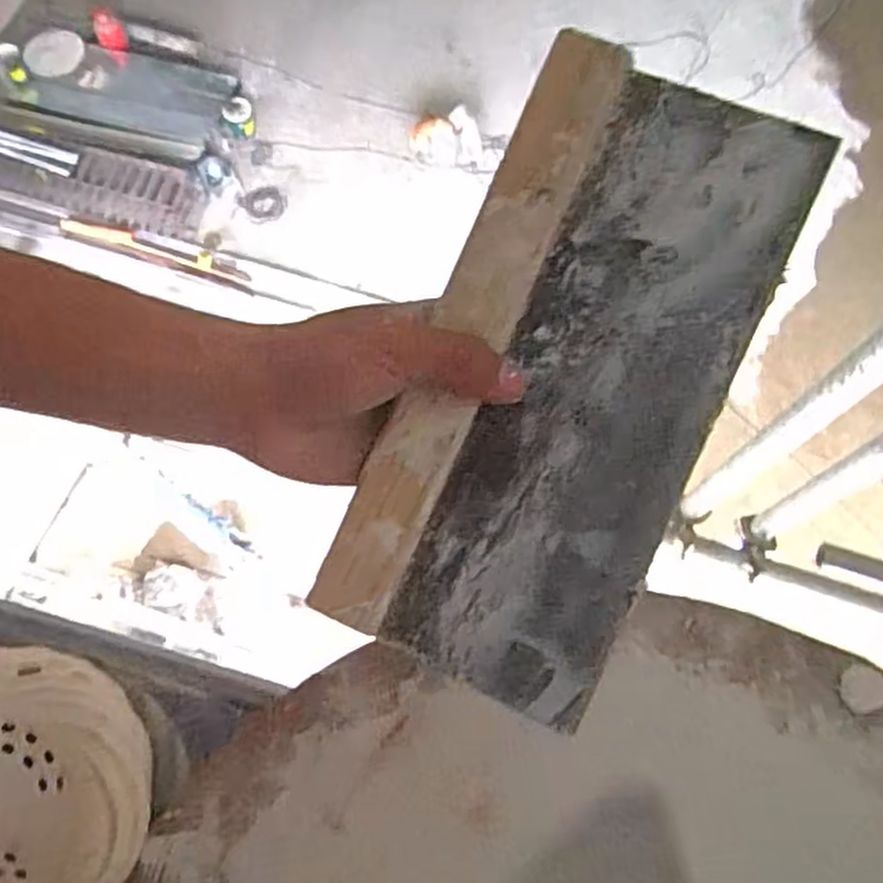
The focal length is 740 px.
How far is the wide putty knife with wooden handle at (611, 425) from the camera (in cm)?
28.7
